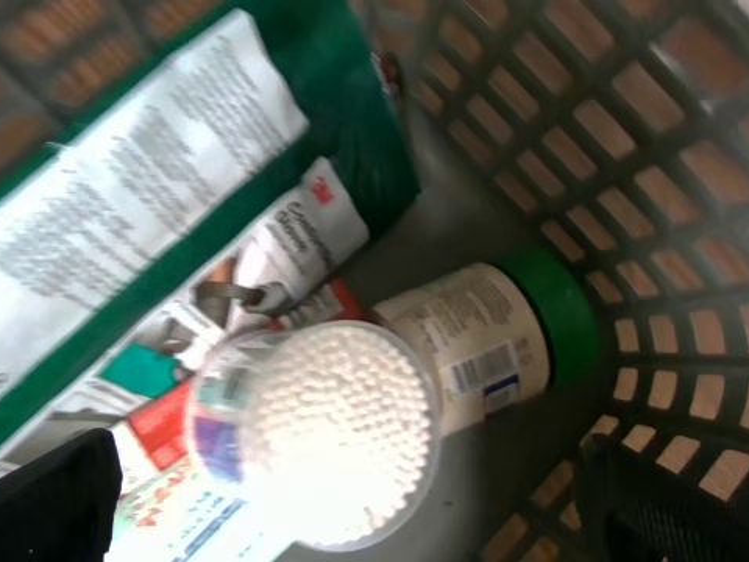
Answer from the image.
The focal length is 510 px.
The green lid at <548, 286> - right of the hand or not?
Yes.
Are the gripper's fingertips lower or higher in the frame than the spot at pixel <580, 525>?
The gripper's fingertips are higher in the frame.
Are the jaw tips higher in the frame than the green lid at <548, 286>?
No.
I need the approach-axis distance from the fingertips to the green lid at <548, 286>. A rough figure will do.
About 5 in, forward only.
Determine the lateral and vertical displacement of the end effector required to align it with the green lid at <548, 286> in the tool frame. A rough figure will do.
Go 4 in to the right and 1 in down.
